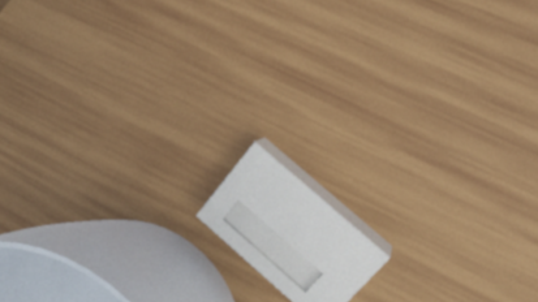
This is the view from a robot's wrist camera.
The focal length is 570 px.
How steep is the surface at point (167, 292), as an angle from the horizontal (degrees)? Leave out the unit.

84

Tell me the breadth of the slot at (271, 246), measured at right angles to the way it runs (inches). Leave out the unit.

0.5

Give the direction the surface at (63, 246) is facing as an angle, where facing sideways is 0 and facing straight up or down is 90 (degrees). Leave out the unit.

3

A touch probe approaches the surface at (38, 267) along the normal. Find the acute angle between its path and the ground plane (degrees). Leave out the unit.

14

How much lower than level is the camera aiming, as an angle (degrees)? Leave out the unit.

74

